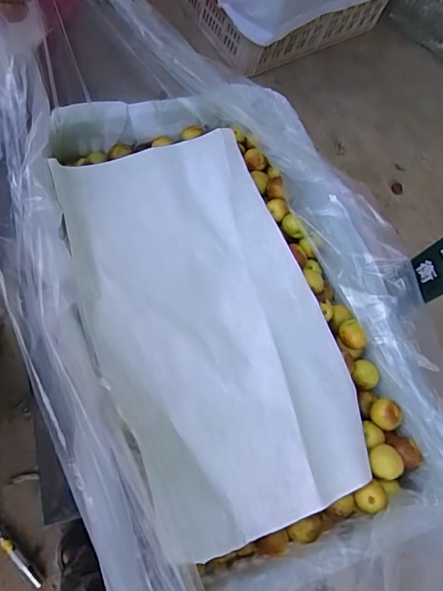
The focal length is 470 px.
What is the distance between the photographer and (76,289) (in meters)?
0.505

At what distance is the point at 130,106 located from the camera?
2.018ft

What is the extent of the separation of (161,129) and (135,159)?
8.2 cm

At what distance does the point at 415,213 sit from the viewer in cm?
122.3

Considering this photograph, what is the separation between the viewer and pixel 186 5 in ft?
4.299

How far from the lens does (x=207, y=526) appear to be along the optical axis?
1.563 feet

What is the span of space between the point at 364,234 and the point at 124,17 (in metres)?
0.368

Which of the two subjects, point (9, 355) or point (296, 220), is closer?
point (296, 220)

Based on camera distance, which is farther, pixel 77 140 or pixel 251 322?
pixel 77 140

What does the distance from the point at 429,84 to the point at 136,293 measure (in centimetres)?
122.6

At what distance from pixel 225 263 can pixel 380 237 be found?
0.182 metres

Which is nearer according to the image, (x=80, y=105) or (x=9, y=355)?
(x=80, y=105)

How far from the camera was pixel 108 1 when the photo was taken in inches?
17.95

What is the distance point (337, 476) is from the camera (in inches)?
20.12

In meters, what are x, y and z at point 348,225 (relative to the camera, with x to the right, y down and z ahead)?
(0.156, -0.091, 0.593)

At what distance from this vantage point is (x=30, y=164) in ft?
1.368

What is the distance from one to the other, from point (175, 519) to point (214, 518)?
4.1cm

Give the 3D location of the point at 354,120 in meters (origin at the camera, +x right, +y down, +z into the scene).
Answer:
(0.349, -0.468, 1.220)

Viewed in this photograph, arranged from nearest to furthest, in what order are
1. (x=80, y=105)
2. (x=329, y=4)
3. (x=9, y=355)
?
(x=80, y=105), (x=9, y=355), (x=329, y=4)

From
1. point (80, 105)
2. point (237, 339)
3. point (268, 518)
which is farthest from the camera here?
point (80, 105)

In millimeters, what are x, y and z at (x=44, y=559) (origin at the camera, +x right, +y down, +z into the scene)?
(-305, 438, 850)

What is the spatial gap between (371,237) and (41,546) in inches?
29.58

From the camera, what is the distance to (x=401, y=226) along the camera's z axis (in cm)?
123.7
